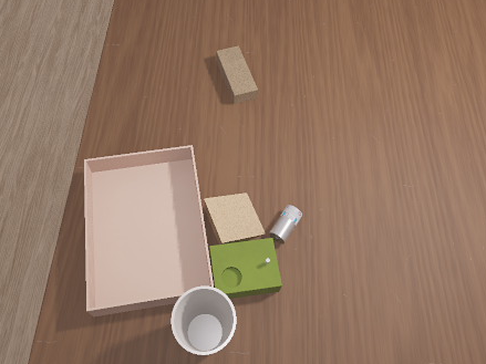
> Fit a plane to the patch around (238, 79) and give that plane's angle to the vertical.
roughly 90 degrees
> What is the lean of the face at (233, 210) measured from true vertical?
roughly 61 degrees
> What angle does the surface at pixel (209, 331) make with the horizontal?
roughly 0 degrees
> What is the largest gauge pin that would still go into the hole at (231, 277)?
roughly 1.0 inches
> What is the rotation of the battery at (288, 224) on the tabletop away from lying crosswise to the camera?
roughly 57 degrees
